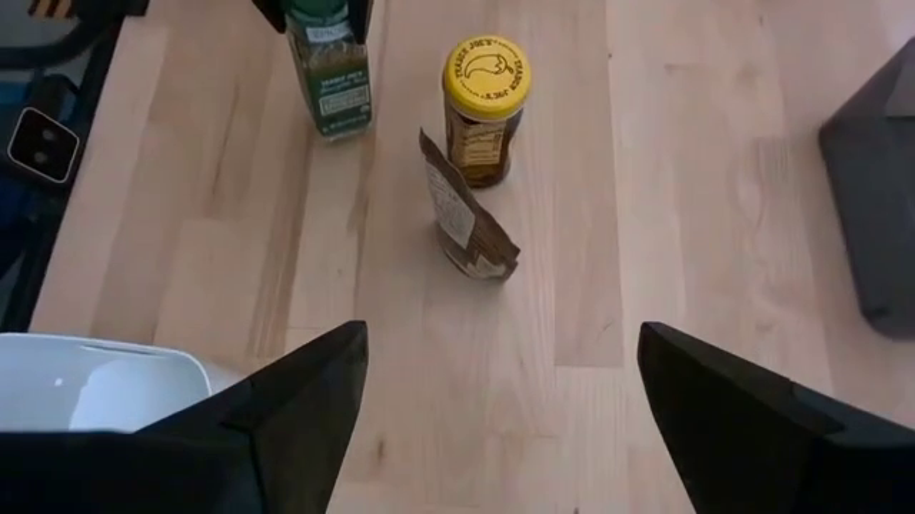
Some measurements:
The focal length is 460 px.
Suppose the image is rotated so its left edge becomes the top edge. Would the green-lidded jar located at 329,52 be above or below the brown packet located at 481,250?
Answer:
Above
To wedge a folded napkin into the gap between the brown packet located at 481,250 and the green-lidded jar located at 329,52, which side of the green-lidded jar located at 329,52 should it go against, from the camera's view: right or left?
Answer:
Right
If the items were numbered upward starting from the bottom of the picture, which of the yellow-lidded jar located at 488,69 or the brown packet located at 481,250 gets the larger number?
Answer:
The yellow-lidded jar
